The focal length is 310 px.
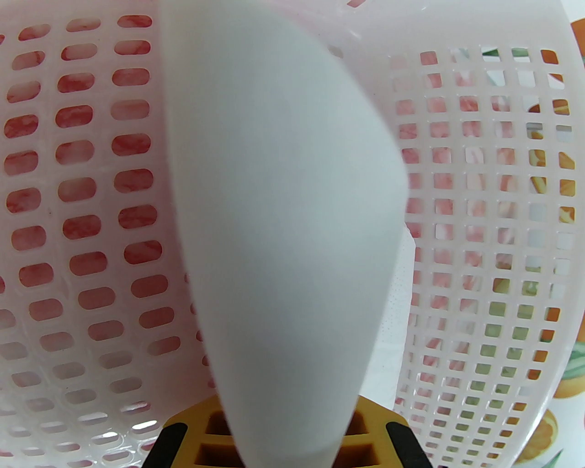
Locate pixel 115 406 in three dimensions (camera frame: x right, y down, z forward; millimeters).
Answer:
(-52, 53, 72)

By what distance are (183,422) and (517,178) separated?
13.7 cm

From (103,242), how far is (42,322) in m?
0.029

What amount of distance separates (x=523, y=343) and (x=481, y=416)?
0.049 metres

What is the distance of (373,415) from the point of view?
2.51 inches

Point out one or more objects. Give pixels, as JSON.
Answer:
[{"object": "paper napkin", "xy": [283, 205]}]

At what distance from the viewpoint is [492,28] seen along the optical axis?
7.5 centimetres

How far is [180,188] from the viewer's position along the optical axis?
0.248 feet

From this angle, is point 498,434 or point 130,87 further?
point 498,434

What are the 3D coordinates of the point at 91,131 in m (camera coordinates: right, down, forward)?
(-0.048, -0.026, 0.062)

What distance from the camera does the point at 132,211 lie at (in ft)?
0.235

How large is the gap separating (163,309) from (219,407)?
1.23 inches

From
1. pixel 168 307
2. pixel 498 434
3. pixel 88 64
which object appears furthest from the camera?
pixel 498 434

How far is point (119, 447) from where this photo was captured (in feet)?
0.235

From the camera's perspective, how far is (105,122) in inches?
2.51

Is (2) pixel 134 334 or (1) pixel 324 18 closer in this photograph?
(2) pixel 134 334

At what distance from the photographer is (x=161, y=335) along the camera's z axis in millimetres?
80

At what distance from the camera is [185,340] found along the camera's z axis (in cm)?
8.4
